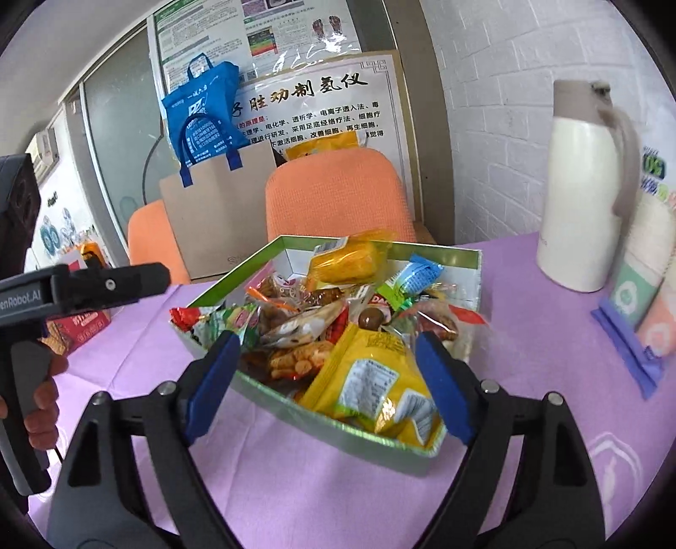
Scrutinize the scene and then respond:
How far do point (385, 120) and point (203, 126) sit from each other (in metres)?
0.64

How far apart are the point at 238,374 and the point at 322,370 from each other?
0.06m

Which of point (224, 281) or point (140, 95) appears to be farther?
point (140, 95)

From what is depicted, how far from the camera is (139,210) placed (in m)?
0.85

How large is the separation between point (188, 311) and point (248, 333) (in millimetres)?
109

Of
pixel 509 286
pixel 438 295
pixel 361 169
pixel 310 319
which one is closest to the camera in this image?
pixel 310 319

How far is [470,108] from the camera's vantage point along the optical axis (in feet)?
1.86

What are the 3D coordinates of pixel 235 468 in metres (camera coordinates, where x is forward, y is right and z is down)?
(0.158, -0.076, 0.169)

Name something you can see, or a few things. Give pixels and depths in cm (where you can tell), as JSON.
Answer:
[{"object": "red box", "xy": [80, 324]}, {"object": "yellow bread packet", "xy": [344, 255], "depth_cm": 28.8}, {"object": "green snack box", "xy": [338, 430], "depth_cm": 12.7}, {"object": "white thermos jug", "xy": [587, 190]}]

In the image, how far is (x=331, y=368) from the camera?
16.3 centimetres

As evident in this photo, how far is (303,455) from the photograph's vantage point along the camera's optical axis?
0.542 ft

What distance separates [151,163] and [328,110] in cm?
86.5

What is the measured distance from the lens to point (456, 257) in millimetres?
252

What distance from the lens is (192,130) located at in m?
0.74

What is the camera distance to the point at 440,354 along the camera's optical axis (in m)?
0.09

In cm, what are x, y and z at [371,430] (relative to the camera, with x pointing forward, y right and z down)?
(13.9, 2.9, 10.5)

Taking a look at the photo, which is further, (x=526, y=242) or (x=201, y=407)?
(x=526, y=242)

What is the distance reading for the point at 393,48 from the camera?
0.64 m
